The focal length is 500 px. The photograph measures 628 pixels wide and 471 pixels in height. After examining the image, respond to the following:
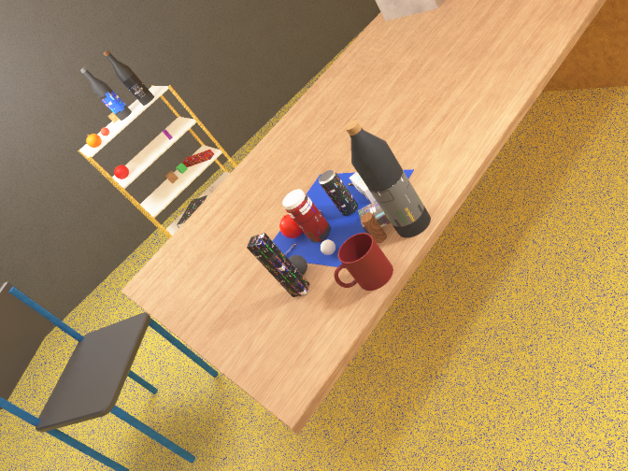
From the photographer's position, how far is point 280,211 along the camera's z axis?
1.628 m

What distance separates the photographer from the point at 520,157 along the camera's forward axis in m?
2.141

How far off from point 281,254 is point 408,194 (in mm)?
332

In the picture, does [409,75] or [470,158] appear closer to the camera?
[470,158]

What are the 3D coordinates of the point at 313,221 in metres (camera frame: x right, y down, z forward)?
(-0.001, -0.036, 1.343)

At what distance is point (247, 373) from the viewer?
1.188 metres

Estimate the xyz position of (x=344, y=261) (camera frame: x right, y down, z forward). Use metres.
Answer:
(0.070, 0.059, 1.151)

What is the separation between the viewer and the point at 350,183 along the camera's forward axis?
1.495 m

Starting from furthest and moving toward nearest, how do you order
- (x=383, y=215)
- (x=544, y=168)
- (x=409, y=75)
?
(x=544, y=168) > (x=409, y=75) > (x=383, y=215)

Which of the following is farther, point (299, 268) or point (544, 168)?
point (544, 168)

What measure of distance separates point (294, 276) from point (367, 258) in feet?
0.749

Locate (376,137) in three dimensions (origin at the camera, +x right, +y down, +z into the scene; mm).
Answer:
(133, -208, 1077)

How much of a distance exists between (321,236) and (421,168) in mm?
328

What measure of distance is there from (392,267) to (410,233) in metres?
0.096

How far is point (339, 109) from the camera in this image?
1.916 meters

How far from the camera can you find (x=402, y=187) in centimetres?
111.9

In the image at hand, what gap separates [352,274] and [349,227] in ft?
0.830

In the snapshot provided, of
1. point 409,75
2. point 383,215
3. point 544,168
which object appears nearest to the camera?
point 383,215

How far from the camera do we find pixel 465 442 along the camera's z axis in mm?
1447

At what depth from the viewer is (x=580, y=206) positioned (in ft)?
5.894

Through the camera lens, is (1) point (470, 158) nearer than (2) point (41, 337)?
Yes

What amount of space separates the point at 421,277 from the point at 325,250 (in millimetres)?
799

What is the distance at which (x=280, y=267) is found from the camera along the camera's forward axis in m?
1.208
